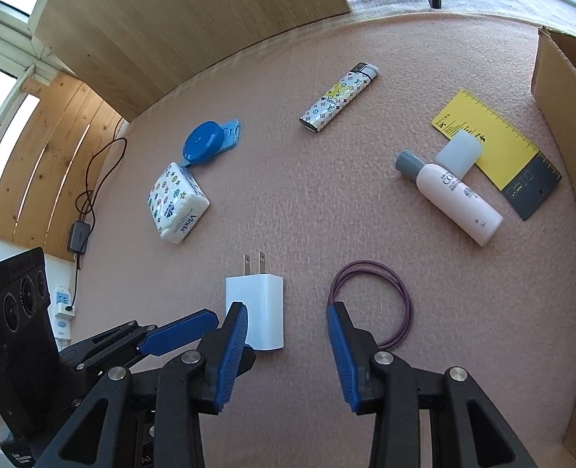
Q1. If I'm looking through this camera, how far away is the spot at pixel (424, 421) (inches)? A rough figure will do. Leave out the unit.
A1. 4

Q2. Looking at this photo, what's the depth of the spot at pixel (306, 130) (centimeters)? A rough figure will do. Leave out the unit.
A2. 20

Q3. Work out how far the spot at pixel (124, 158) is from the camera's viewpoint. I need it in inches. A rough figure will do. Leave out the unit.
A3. 17

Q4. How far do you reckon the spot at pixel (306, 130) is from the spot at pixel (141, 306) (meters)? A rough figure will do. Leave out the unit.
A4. 0.25

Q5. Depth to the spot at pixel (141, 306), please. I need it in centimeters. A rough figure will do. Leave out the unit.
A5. 25

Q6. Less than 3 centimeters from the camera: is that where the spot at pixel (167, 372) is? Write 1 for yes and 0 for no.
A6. 0

